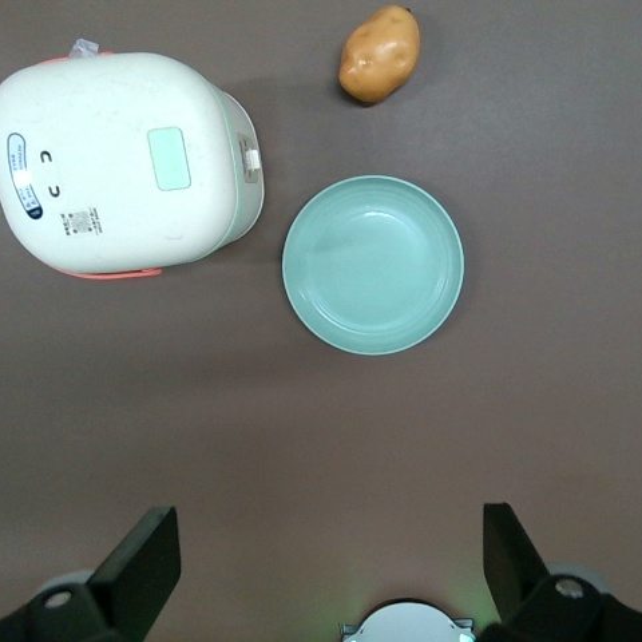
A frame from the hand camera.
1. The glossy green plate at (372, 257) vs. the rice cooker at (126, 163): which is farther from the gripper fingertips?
glossy green plate
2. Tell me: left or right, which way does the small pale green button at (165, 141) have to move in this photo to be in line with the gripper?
right
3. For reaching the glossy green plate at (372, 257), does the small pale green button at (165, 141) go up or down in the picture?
down
